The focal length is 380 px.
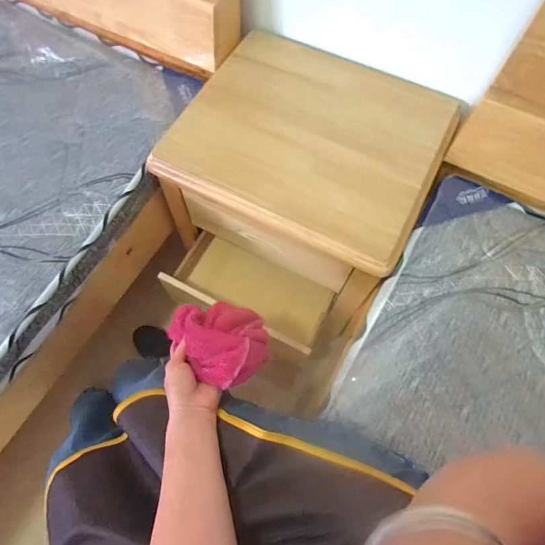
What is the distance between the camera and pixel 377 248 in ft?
1.843

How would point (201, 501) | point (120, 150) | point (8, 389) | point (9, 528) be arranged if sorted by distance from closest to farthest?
point (201, 501) → point (8, 389) → point (120, 150) → point (9, 528)

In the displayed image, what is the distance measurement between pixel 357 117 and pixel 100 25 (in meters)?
0.561

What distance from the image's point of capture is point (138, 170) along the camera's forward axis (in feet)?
2.181

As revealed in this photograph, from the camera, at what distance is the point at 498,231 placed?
0.639 m

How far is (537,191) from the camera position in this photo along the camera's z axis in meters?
0.637

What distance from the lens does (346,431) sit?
0.450 metres

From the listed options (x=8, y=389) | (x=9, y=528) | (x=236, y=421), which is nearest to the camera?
(x=236, y=421)

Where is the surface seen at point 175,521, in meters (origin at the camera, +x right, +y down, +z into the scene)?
(-0.089, 0.229, 0.337)

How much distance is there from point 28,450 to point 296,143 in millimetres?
985

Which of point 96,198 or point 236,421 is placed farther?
point 96,198

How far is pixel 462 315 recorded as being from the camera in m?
0.580

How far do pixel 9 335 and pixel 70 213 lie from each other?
0.718ft

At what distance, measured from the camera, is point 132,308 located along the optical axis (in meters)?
1.017

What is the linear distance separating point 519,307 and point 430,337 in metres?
0.150

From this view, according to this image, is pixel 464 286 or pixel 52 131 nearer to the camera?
pixel 464 286

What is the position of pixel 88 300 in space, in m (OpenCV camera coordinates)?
(-0.380, 0.058, 0.754)

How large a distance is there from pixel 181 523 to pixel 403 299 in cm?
42.2

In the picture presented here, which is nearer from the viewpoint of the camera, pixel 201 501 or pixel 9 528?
pixel 201 501

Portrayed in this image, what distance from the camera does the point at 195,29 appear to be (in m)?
0.685

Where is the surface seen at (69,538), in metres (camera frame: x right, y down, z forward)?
(-0.217, 0.284, 0.384)

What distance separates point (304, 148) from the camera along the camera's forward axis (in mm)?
647

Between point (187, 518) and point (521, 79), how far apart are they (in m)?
0.672
